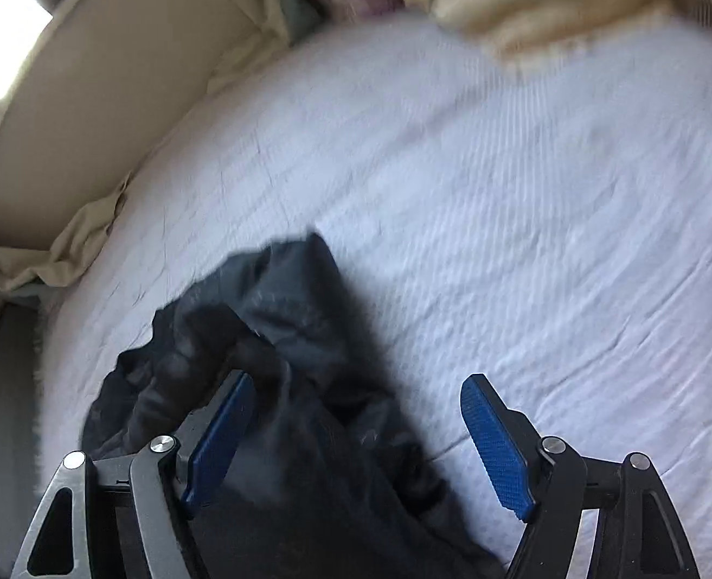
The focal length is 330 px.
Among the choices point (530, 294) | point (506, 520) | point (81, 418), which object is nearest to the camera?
point (506, 520)

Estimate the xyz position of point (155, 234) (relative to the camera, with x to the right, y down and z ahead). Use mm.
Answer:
(-338, -94, 489)

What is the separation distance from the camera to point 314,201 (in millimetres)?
292

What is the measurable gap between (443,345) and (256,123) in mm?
427

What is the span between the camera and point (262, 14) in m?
0.556

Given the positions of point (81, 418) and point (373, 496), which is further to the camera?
point (81, 418)

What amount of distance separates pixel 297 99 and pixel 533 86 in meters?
0.309

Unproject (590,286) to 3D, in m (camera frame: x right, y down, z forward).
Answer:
(0.123, -0.002, 0.145)

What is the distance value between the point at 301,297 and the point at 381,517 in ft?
0.409

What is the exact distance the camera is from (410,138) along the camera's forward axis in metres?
0.263

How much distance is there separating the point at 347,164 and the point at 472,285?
170 mm

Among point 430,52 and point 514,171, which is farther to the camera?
point 430,52

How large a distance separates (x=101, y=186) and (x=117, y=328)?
1.916 ft

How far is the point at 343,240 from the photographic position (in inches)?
10.00

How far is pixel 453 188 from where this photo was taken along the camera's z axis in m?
0.218

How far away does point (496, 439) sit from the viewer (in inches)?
3.07

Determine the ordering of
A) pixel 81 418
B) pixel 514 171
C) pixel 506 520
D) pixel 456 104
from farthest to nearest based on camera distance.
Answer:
pixel 81 418 > pixel 456 104 > pixel 514 171 > pixel 506 520

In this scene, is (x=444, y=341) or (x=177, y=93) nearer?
(x=444, y=341)

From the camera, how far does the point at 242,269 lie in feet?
0.813

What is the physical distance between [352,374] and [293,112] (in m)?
0.361

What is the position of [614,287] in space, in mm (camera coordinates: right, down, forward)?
(136, -1, 138)

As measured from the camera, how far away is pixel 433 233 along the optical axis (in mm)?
211

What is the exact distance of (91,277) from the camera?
2.071 ft
